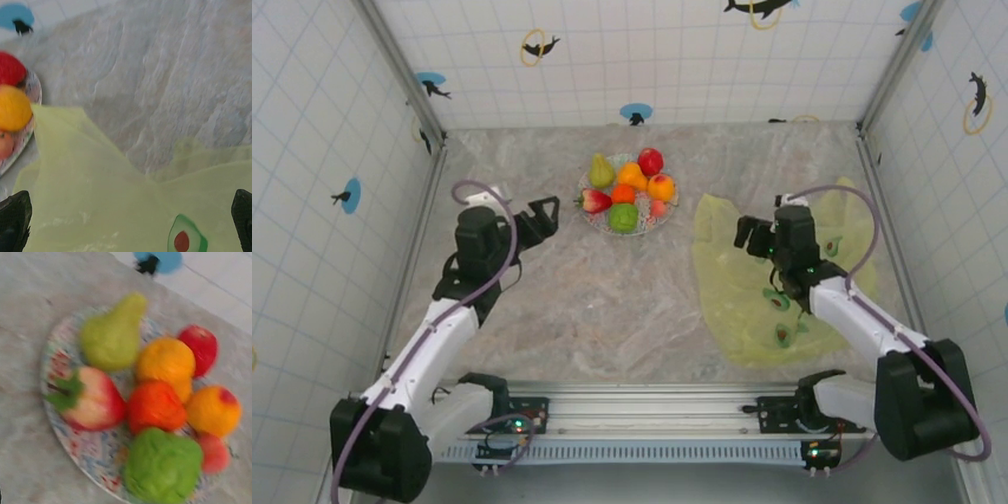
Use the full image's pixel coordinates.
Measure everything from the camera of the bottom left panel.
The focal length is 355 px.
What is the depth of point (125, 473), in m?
0.317
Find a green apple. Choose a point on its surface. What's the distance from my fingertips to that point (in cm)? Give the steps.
Where the fingertips would meet: at (162, 489), depth ≈ 9.6 cm
Green apple: at (160, 465), depth ≈ 30.0 cm
Forward = object depth − fingertip depth = 30.0 − 9.6 = 20.4 cm
Right of the fingertips ≈ 0.1 cm
Down from the fingertips ≈ 5.0 cm
Straight-line distance = √(forward² + right² + down²) = √(20.4² + 0.1² + 5.0²) = 21.0 cm
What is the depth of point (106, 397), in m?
0.312
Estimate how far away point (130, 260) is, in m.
0.566
